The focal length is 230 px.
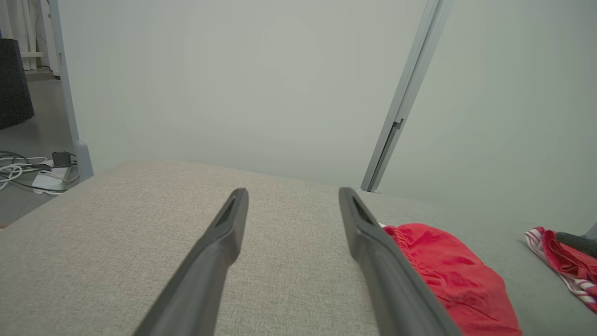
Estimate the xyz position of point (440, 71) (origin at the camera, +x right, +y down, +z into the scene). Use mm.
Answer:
(423, -315, 665)

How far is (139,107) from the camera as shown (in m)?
0.695

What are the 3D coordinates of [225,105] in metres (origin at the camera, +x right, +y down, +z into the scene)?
(-0.223, -0.222, 0.697)

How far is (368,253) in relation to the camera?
73mm

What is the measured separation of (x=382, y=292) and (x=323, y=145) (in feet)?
2.329

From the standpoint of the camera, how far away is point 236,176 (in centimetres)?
45.9

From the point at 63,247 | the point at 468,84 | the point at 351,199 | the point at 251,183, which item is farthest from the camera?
the point at 468,84

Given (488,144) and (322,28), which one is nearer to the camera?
(322,28)

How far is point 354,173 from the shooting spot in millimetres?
802

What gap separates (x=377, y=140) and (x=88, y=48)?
90.0 centimetres

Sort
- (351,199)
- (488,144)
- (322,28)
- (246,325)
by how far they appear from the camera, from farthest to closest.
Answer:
(488,144), (322,28), (246,325), (351,199)

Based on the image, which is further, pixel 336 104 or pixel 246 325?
pixel 336 104

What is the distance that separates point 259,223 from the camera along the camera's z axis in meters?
0.326

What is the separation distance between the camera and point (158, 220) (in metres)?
0.296

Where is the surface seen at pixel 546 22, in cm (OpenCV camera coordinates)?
(70.3, -44.2, 59.4)

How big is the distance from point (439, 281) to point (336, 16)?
0.650 m

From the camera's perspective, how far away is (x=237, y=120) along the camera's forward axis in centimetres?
71.8

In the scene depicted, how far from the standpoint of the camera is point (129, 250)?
0.248 m

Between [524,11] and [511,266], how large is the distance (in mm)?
709

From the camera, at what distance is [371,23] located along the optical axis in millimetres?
605

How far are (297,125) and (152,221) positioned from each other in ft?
1.710

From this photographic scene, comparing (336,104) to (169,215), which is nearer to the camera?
(169,215)

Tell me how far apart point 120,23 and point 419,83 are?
86.5 centimetres
